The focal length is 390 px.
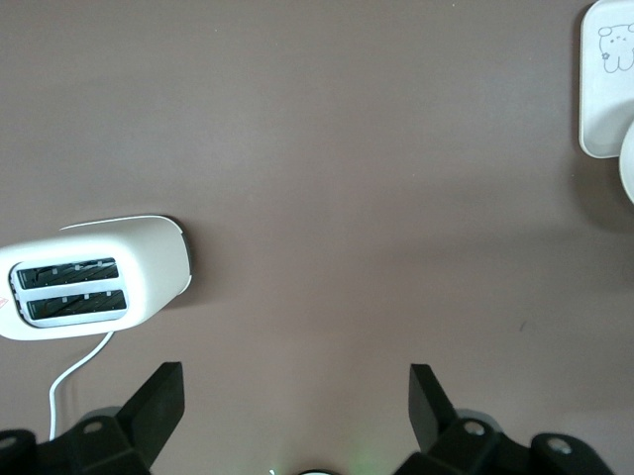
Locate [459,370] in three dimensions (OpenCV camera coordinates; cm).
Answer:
(23.9, 22.2, 65.7)

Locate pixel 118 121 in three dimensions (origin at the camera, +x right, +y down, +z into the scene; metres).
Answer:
(-0.310, -0.186, 0.586)

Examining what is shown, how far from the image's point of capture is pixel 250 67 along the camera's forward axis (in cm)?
56.6

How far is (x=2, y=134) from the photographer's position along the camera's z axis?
59.4 centimetres

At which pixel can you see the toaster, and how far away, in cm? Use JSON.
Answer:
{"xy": [94, 280], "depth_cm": 49.1}

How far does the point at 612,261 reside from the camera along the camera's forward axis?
2.009ft

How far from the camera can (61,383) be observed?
2.235 ft

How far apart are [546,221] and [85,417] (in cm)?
86.3

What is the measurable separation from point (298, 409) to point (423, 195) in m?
0.428

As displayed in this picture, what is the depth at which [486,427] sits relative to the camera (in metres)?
0.106

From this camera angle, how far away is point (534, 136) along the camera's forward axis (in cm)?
57.6

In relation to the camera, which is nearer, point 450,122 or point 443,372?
point 450,122

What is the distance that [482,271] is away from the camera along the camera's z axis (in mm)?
621

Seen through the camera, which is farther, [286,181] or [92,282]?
[286,181]

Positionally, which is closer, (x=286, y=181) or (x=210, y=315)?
(x=286, y=181)

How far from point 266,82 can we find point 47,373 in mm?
632

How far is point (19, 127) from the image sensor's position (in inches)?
23.27

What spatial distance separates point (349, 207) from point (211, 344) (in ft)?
1.090
